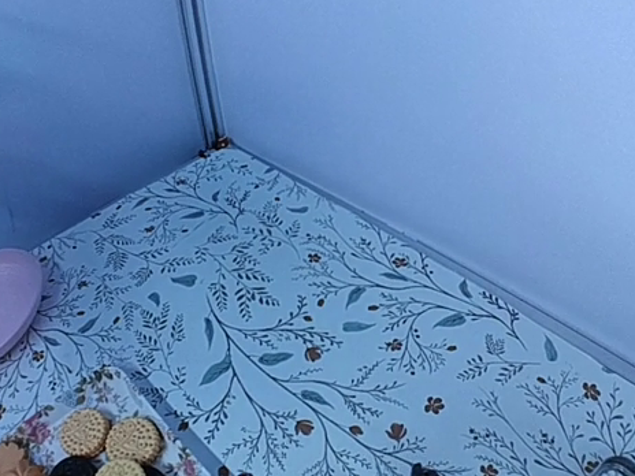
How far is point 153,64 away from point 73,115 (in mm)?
143

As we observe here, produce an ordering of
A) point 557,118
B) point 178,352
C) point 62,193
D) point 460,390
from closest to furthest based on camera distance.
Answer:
point 557,118 < point 460,390 < point 178,352 < point 62,193

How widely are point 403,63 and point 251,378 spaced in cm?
32.7

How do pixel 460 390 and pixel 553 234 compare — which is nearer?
pixel 460 390

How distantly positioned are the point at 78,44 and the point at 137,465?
535 mm

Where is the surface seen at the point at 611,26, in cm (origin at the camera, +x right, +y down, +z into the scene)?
(20.8, -15.4, 26.5)

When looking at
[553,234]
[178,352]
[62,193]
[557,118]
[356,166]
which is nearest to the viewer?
[557,118]

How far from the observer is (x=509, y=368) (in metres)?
0.378

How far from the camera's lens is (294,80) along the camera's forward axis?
1.846 feet

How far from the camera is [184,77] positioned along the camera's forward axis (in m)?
0.691

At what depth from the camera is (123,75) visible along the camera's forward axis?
619 mm

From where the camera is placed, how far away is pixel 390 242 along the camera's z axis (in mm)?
519

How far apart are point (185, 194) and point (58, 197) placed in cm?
20.7

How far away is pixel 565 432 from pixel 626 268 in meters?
0.151

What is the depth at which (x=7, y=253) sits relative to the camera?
511mm

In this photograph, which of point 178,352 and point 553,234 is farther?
point 178,352

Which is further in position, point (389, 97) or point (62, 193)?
point (62, 193)

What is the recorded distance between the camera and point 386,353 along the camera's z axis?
404 mm

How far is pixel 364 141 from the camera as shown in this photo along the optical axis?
524mm

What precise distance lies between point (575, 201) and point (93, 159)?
632 millimetres

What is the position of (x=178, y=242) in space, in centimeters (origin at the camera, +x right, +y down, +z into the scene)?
(-16.7, 0.5, 54.5)

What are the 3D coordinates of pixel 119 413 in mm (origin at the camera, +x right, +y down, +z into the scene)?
(-174, 152, 364)

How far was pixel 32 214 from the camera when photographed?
0.605m
